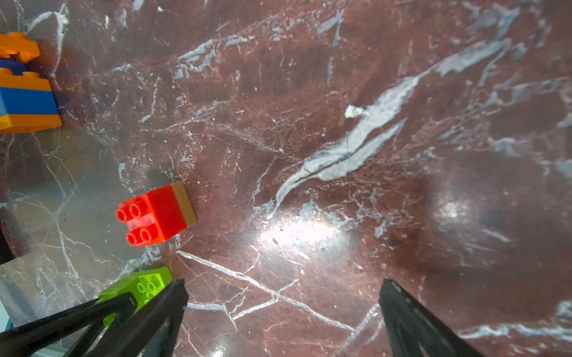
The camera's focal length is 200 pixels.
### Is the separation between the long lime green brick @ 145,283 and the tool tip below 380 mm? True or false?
true

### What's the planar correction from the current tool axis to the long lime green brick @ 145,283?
left: 123 mm, down: 74 mm

